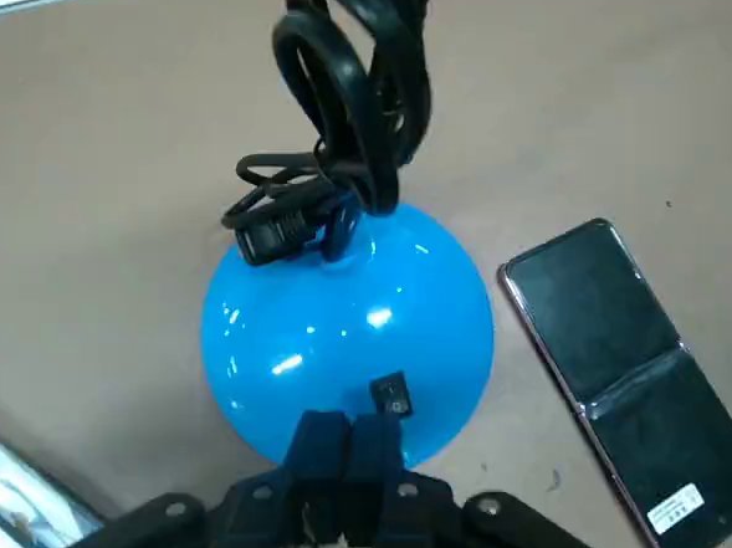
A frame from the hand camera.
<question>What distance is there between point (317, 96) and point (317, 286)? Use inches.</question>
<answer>4.8</answer>
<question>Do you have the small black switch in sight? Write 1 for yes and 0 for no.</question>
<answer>1</answer>
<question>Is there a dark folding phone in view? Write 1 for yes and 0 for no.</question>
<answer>1</answer>
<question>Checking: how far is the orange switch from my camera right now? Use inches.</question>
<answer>not in view</answer>
